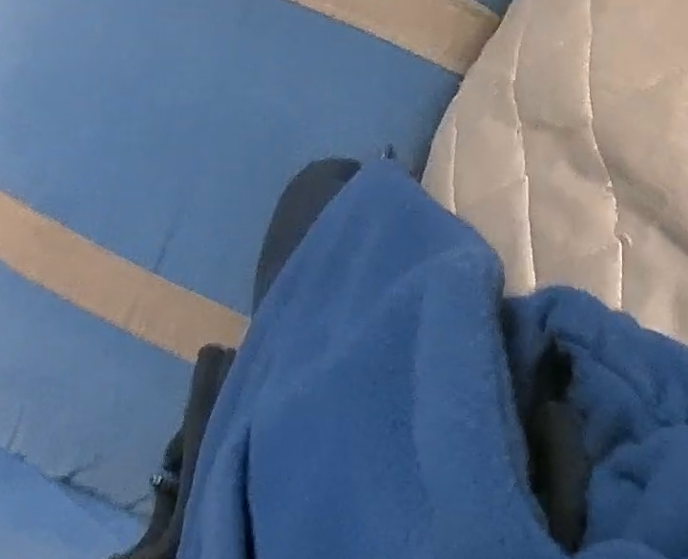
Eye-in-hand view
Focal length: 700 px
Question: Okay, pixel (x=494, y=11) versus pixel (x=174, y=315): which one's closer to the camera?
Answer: pixel (x=494, y=11)

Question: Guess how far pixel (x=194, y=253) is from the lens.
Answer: 40.7 centimetres

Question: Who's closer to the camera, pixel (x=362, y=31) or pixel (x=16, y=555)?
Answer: pixel (x=362, y=31)

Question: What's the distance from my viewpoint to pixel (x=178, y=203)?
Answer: 40.0 centimetres

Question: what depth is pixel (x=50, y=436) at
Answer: 47.2 centimetres

